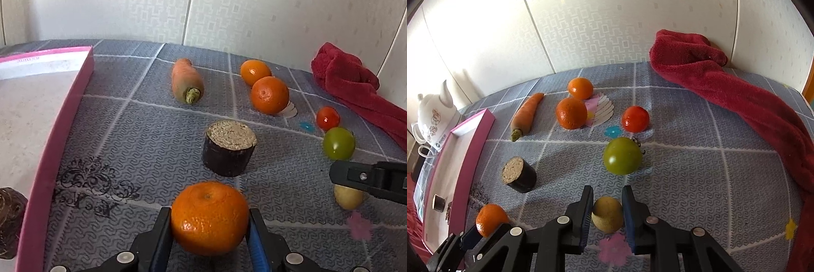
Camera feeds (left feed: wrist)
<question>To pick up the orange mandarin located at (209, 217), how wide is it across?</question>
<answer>1.5 in</answer>
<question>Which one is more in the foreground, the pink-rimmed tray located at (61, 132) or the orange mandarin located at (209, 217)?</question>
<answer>the orange mandarin</answer>
